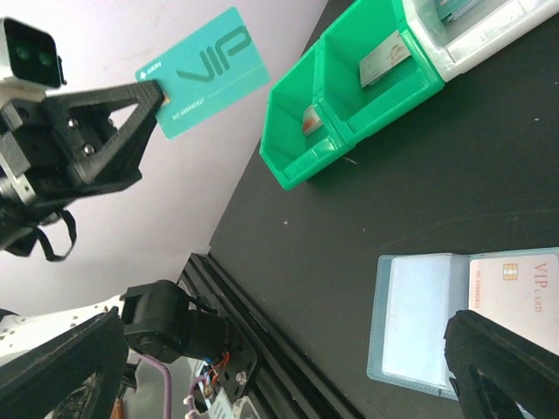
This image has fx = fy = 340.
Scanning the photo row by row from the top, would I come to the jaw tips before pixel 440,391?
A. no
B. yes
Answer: B
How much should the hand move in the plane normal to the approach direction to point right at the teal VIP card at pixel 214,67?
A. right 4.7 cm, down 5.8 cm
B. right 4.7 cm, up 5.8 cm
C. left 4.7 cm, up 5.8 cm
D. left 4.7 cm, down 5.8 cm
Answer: C
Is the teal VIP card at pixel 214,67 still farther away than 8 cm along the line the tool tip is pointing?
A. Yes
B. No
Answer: A
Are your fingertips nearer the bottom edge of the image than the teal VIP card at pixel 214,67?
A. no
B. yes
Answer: B
